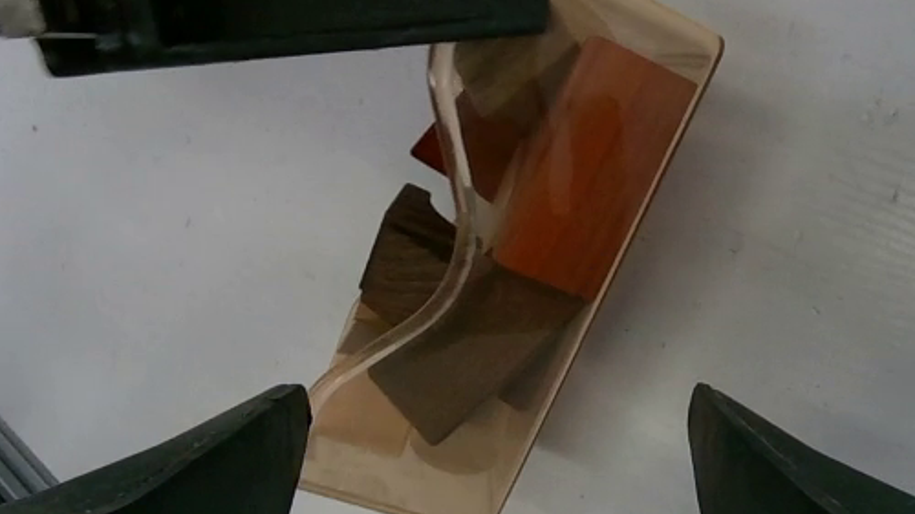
<question>The wood blocks at <592, 169> are on the left or the right of the end effector? Answer in a sentence.</question>
<answer>I'd say right.</answer>
<question>In the direction the gripper is pointing, how far off is the wood blocks at <592, 169>? Tell me briefly.</question>
<answer>Around 0.06 m to go.</answer>
